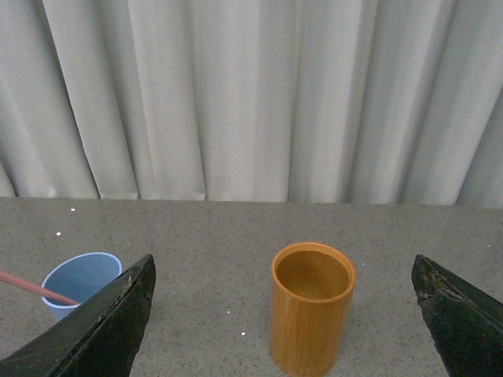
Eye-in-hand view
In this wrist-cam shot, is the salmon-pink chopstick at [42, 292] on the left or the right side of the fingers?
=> left
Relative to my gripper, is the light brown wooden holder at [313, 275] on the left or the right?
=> right
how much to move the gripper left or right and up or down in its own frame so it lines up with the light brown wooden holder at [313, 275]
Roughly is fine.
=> 6 centimeters to the right, 18 centimeters down
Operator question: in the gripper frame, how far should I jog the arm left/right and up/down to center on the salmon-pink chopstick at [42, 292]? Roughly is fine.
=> 20 centimeters to the left, 16 centimeters down
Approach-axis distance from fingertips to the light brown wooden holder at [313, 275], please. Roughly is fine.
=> 18 centimeters
